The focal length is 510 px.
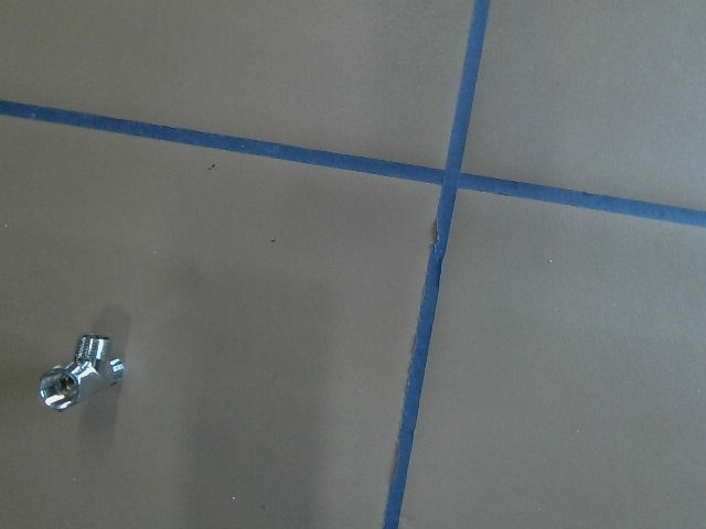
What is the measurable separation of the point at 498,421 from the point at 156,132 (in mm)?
299

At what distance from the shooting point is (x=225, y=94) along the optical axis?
0.34 metres

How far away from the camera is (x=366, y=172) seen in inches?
13.39

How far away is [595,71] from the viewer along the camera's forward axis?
334mm

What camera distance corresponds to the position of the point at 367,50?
34.1 centimetres

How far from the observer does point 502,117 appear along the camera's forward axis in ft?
1.10

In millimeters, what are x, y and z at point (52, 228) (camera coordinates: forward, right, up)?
(348, -207, 23)

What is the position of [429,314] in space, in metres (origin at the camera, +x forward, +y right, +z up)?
(0.338, 0.050, -0.034)

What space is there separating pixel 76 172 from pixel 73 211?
0.087 ft

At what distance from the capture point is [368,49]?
1.118 feet

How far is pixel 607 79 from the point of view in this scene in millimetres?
334

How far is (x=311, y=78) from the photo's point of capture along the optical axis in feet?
1.12

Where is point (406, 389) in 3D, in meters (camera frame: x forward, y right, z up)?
(0.338, 0.035, -0.084)

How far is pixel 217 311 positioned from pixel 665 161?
31.2 centimetres

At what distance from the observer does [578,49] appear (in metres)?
0.34

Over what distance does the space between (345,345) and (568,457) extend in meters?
0.16

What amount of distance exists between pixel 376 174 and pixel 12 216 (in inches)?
9.90

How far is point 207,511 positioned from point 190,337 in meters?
0.12
